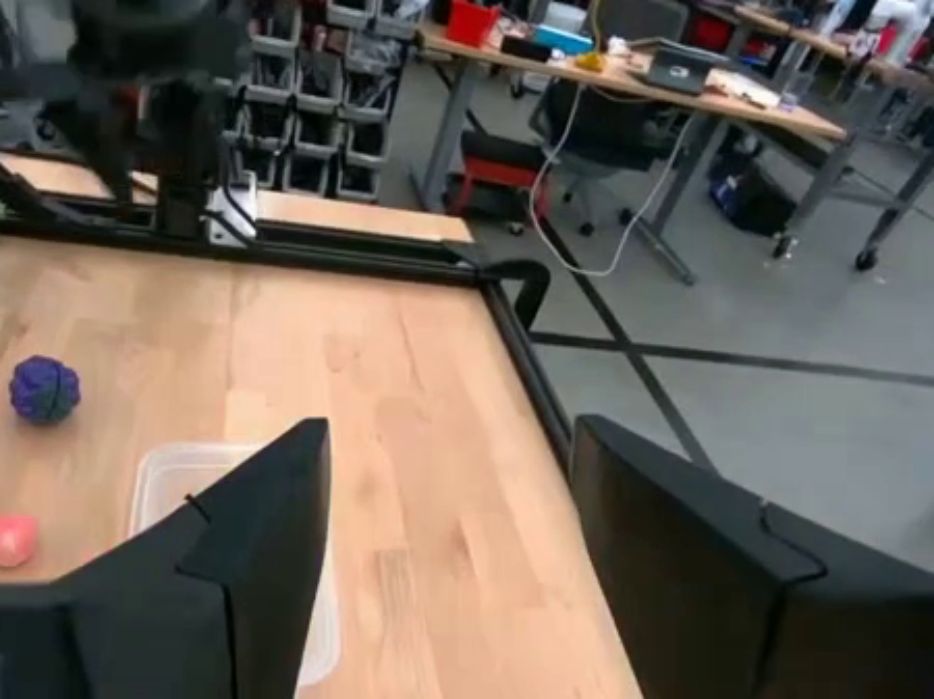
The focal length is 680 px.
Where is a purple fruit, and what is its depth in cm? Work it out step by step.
Position in the image: (42, 386)
Edge pixels: (13, 379), (77, 403)
Size in pixels = sqrt((77 - 13)^2 + (403 - 379)^2) = 68 px
Real size: about 4.8 cm
Distance = focal length * real size / size in pixels = 680 * 4.8 / 68 = 48.0 cm
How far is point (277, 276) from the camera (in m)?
0.76
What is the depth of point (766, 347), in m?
2.70
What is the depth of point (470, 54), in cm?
233.4
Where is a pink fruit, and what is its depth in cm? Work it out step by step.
Position in the image: (11, 532)
Edge pixels: (11, 515), (11, 567)
Size in pixels = 567 - 515 = 52 px
Real size: about 3.2 cm
Distance = focal length * real size / size in pixels = 680 * 3.2 / 52 = 41.8 cm
